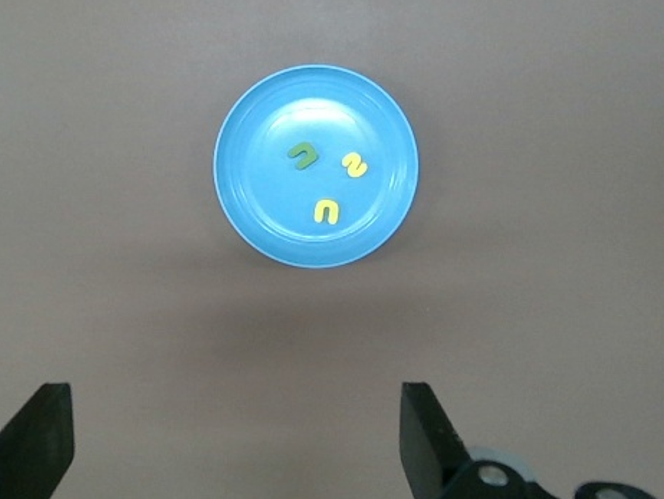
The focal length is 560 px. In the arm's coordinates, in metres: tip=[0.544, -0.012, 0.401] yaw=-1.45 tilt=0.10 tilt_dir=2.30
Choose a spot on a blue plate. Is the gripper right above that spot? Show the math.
Blue plate: at (315, 150)
Spot straight below the gripper: (295, 189)
Offset right in the image ≈ 0.020 m
Offset up in the image ≈ 0.039 m
Image right, in the arm's axes = (cos(yaw), sin(yaw)) = (cos(-1.45), sin(-1.45)) = (0.121, -0.993)
Image up, in the arm's axes = (-sin(yaw), cos(yaw)) = (0.993, 0.121)
Move = offset right × image right + offset up × image up = 0.020 × (0.121, -0.993) + 0.039 × (0.993, 0.121) = (0.041, -0.015) m
New position = tip + move = (0.544, -0.012) + (0.041, -0.015) = (0.585, -0.027) m
Distance to move = √(0.041² + (-0.015)²) = 0.044 m
Lined up (within 0.02 m)? 0.044 ≥ 0.02, so no
